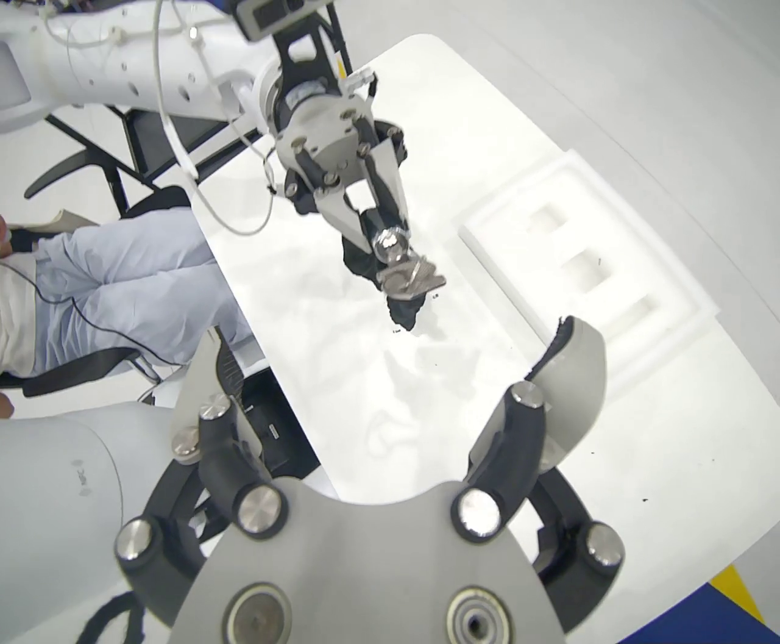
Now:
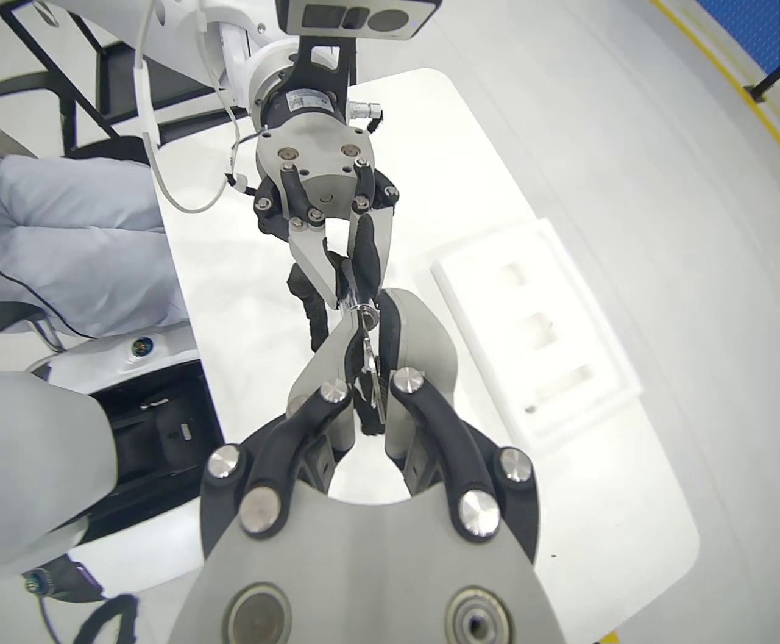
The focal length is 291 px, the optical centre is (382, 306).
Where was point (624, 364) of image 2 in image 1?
[693, 285]
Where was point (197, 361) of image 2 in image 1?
[268, 368]
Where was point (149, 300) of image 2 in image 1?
[219, 323]
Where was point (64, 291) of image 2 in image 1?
[150, 330]
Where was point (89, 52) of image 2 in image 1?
[116, 121]
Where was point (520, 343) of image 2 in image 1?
[568, 287]
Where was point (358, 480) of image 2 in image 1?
[430, 448]
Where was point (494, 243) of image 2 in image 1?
[520, 191]
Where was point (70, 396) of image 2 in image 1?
[173, 413]
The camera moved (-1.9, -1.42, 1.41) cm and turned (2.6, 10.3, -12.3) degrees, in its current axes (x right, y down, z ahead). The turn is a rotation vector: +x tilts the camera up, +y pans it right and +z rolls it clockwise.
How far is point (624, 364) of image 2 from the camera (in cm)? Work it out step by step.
Match in image 1: (693, 285)
Lens distortion: too large to triangulate
Estimated depth: about 42.4 cm
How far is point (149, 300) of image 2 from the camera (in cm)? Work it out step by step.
Match in image 1: (219, 323)
Lens distortion: small
Corrected for the turn = (219, 323) rotated by (-2.6, -10.3, 12.3) degrees = (140, 293)
Disparity in x = 140 - 149 = -9 px, too small to triangulate
Estimated depth: about 56.5 cm
